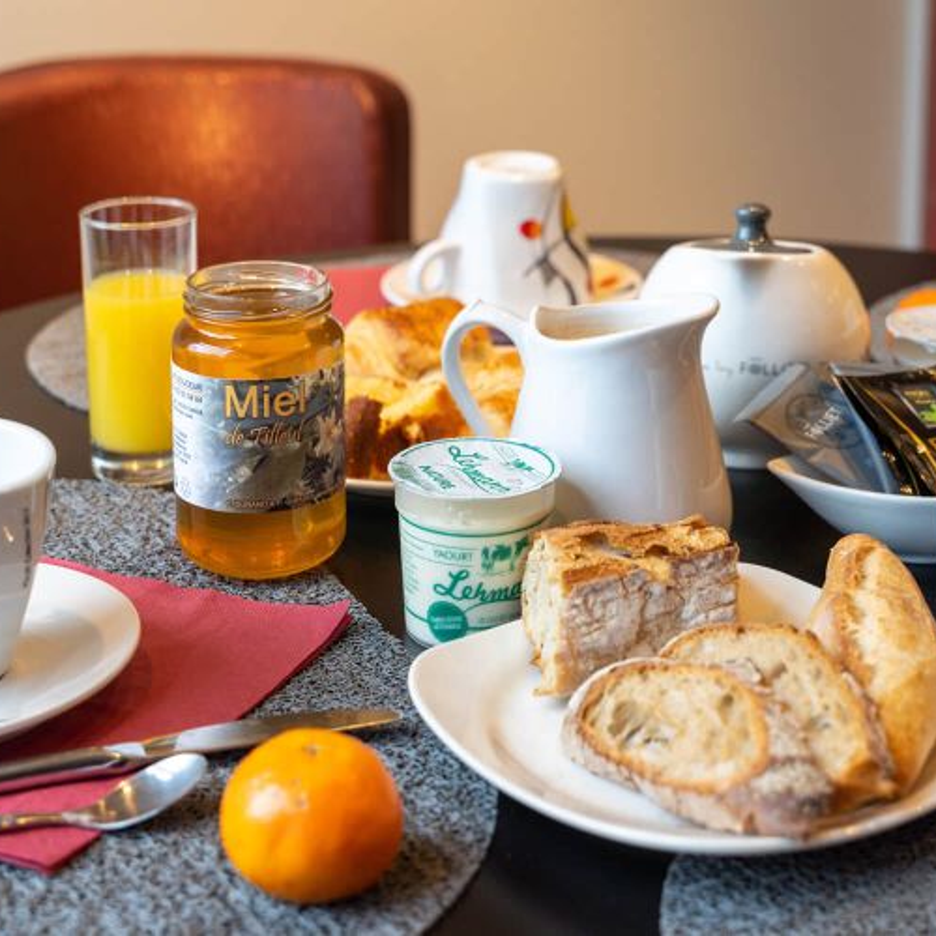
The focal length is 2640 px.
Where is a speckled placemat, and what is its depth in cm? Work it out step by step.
Position in the image: (66, 330)
Endpoints: (27, 364), (656, 257)
Size in the image = √((656 − 27)² + (364 − 257)²) = 638 px
Actual size ≈ 30.9 cm
Depth = focal length × actual size / size in the image = 2640 × 30.9 / 638 = 127.9 cm
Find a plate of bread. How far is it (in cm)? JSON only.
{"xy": [717, 697], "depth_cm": 80.8}
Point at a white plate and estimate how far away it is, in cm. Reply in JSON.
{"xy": [611, 811], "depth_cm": 80.6}
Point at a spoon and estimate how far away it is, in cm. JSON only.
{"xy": [92, 815], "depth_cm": 81.1}
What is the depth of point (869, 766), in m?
0.787
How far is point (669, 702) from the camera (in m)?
0.818
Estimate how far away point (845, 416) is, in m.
1.057
